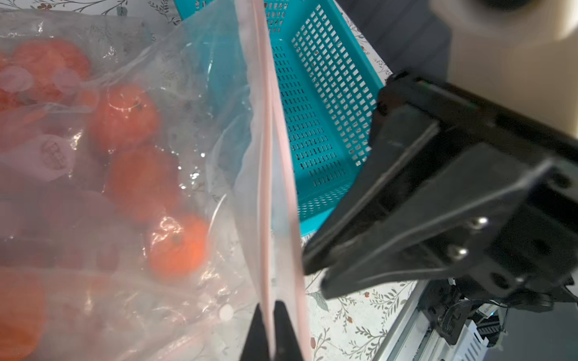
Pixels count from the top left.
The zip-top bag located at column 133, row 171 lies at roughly 242 millimetres from the camera.
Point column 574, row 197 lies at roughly 107 millimetres from the camera.
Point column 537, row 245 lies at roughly 123 millimetres from the camera.
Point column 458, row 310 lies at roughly 444 millimetres from the camera.
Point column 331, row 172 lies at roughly 444 millimetres from the camera.
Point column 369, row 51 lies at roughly 629 millimetres from the camera.
